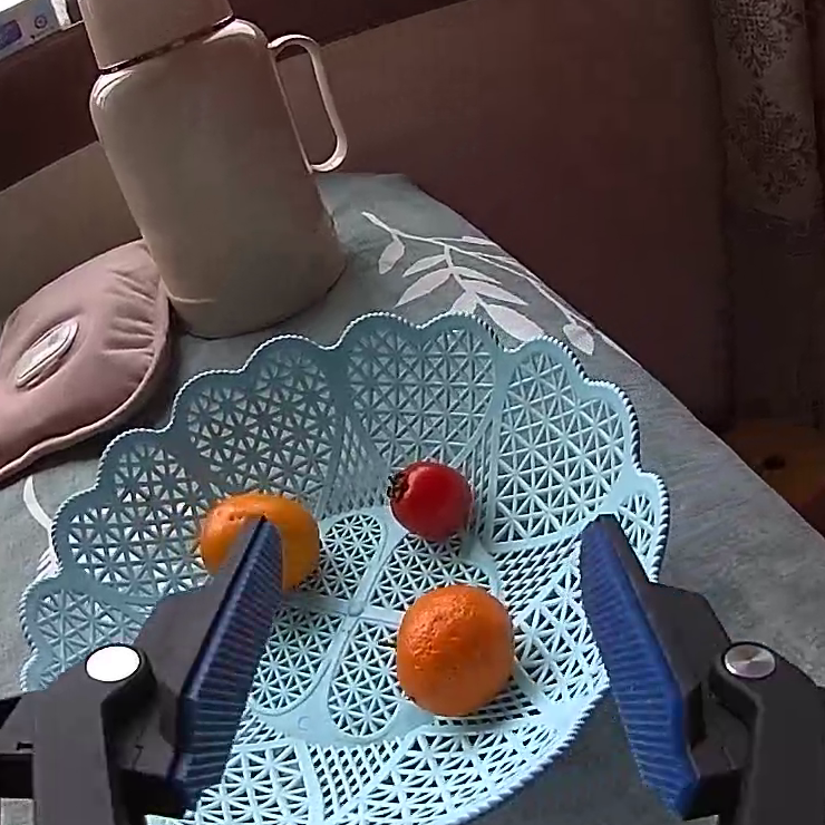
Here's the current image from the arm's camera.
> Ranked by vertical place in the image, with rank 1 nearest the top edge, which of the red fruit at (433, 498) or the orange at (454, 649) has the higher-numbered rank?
The orange.
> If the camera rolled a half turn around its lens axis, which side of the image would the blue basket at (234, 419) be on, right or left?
Right.
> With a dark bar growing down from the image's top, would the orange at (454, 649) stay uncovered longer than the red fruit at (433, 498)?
Yes.
